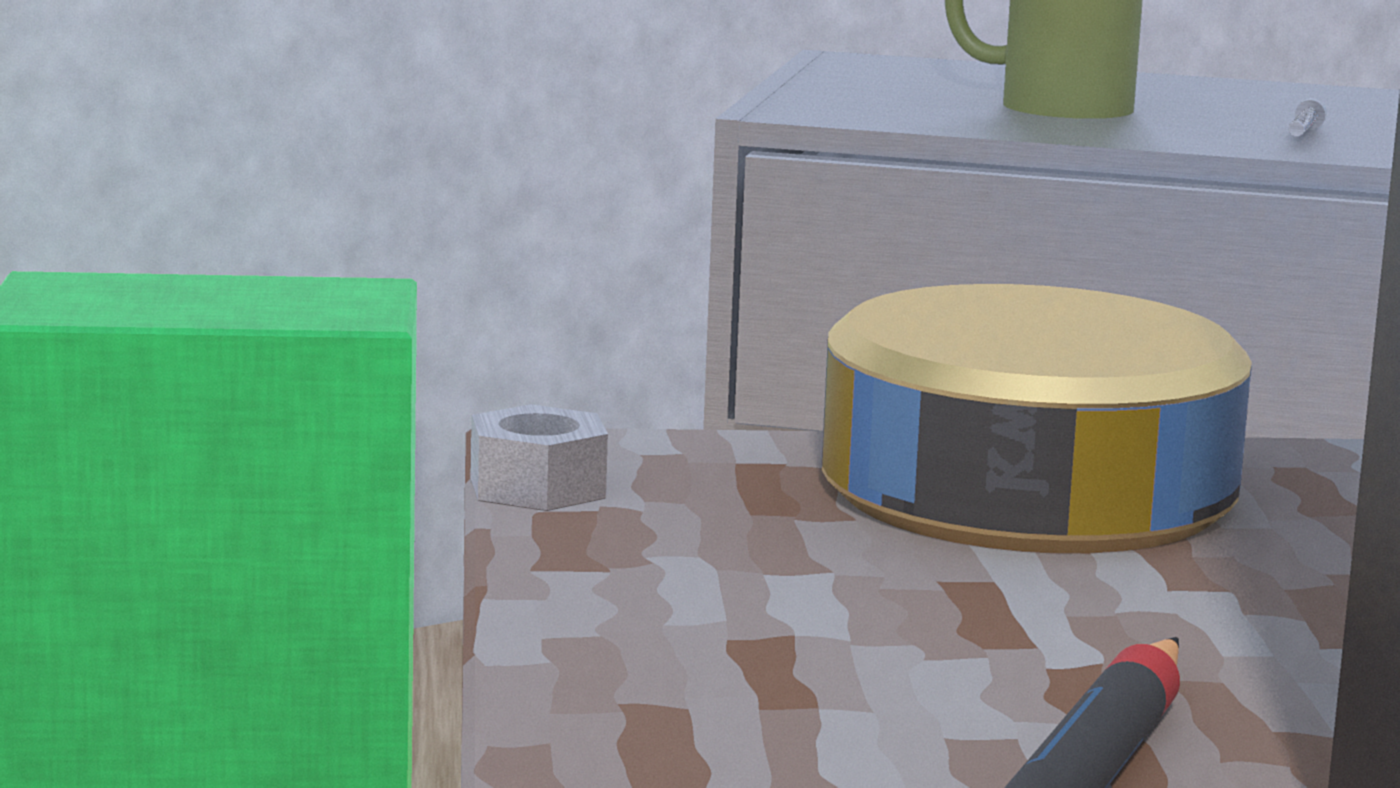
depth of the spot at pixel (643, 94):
2.9 m
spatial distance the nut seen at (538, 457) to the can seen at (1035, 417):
0.1 m
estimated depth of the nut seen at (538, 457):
0.6 m
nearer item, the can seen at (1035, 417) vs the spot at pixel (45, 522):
the can seen at (1035, 417)
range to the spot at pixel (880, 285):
1.4 m
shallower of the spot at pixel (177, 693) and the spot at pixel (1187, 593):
the spot at pixel (1187, 593)
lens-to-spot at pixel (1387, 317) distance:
0.4 m
